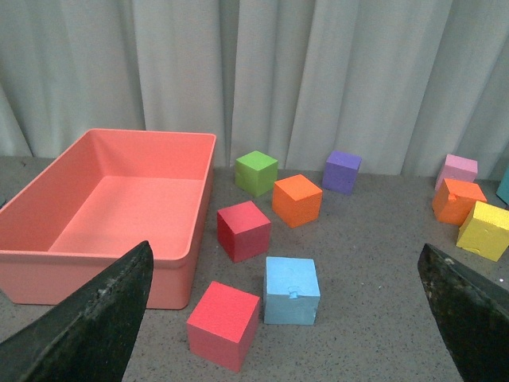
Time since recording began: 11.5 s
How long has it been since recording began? It has been 11.5 seconds since recording began.
Would the gripper still be short of the nicked blue block located at x=291, y=290 after advancing 0.094 m in the direction it points? True or false? true
How far to the side of the end effector does the nicked blue block located at x=291, y=290 lie? 0.033 m to the right
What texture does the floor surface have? The floor has a fine, speckled texture.
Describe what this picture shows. Colourful blocks are scattered on a floor beside an empty open bin, with curtains behind and two dark gripper fingers at the sides.
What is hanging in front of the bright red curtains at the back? The curtains are grey, not red.
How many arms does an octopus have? An octopus has eight arms.
